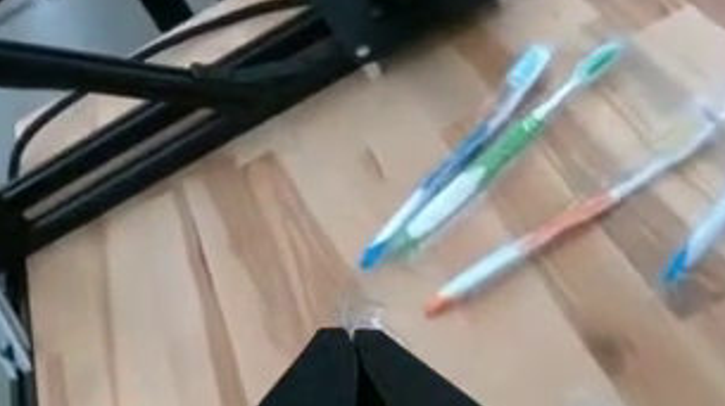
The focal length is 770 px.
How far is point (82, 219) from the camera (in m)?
0.601
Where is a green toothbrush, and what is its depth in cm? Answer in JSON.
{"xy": [524, 131], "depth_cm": 47.3}
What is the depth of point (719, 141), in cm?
41.8
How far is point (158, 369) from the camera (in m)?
0.490
